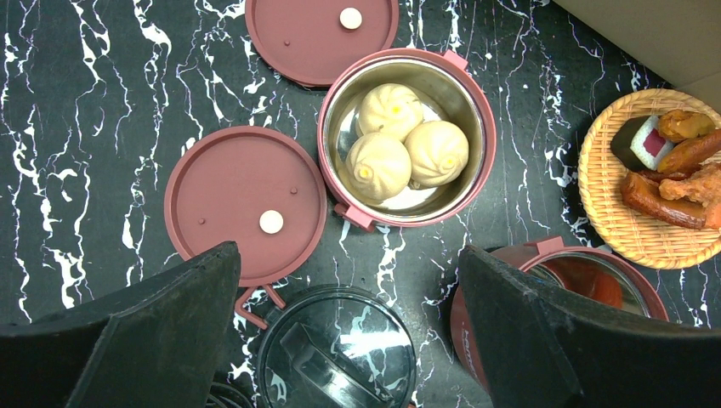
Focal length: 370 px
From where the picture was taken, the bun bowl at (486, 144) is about 0.303 m away.
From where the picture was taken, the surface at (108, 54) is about 0.338 m away.
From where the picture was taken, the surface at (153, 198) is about 0.335 m away.
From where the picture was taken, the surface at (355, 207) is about 0.284 m away.
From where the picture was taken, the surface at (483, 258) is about 0.126 m away.
